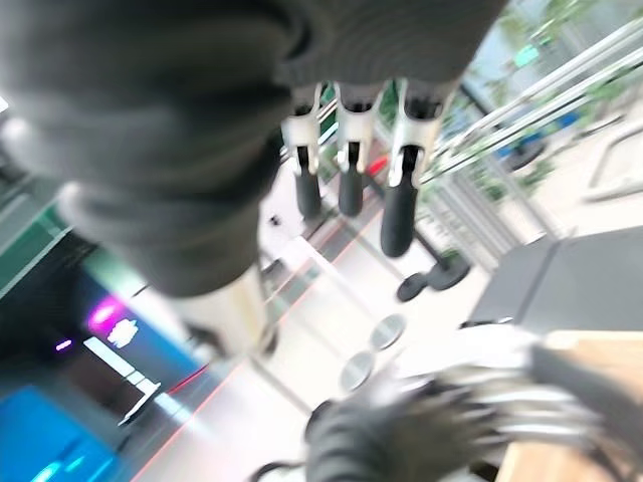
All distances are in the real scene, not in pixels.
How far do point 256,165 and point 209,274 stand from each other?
34mm

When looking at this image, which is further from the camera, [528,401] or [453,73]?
[528,401]

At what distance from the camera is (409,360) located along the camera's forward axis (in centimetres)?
16.6

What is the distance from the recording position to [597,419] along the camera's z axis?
5.32 inches

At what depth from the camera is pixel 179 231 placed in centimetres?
7.6

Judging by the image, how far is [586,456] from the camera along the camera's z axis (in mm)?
142

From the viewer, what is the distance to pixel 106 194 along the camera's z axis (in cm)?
6.4

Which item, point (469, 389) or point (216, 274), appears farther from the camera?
point (469, 389)

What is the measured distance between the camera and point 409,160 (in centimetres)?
12.3

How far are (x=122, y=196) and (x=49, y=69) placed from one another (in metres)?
0.025

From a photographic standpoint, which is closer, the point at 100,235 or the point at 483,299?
the point at 100,235

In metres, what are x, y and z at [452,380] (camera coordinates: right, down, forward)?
(0.069, 0.058, 0.148)

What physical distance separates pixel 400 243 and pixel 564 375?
0.318 feet

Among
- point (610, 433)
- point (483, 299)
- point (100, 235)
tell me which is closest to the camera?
point (100, 235)

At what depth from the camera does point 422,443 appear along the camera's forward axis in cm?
14.5

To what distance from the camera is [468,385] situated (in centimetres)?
14.5

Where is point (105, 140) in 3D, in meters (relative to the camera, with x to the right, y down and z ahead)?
(-0.035, -0.020, 0.055)

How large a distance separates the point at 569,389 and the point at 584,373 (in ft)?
0.039

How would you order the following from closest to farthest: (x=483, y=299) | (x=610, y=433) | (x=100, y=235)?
1. (x=100, y=235)
2. (x=610, y=433)
3. (x=483, y=299)

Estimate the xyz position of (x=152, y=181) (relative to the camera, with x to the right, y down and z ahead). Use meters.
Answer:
(-0.031, -0.015, 0.063)

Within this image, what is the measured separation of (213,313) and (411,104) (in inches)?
3.85

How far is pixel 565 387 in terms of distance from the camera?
0.143 m

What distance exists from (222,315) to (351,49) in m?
0.080
